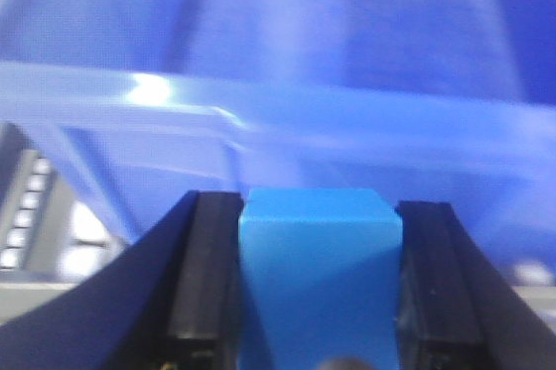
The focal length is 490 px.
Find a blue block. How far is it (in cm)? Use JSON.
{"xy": [319, 284], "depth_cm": 10.1}
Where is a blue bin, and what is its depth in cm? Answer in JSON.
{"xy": [317, 124], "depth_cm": 17.8}
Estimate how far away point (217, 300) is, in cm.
8.4
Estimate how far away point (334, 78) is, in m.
0.41
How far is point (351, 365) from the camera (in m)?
0.10
